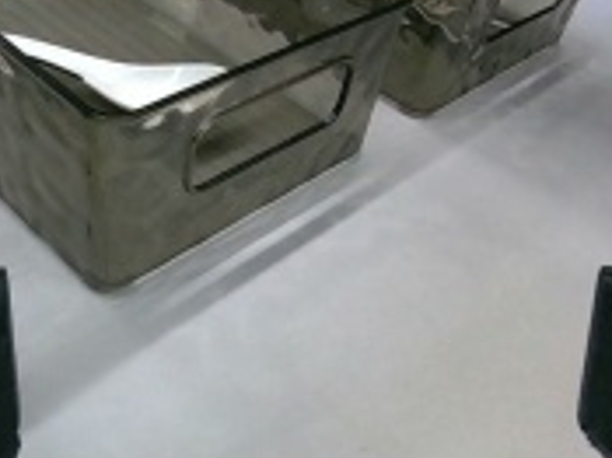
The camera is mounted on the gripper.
1. Say the depth of point x=445, y=344. Roughly is fine. Reply in plain English.
Looks like 0.28 metres.
2. Say the depth of point x=250, y=330. Roughly is fine. Reply in plain English.
Looks like 0.26 metres.
3. Say the depth of point x=529, y=270. Roughly is fine. Reply in plain English.
Looks like 0.32 metres.
4. Say the depth of point x=71, y=319. Roughly is fine. Reply in plain English.
Looks like 0.25 metres.
5. Say the depth of point x=155, y=15. Roughly is fine. Reply in plain English.
Looks like 0.40 metres.
6. Say the depth of point x=134, y=145. Roughly is fine. Reply in plain English.
Looks like 0.22 metres.
7. Please report the distance between the lens and point x=264, y=365. Roughly is fine. Reply in plain English.
That's 0.25 metres.
8. Distance between point x=71, y=319 and point x=250, y=330 please
Roughly is fine. Reply in plain English.
Close to 0.06 metres.
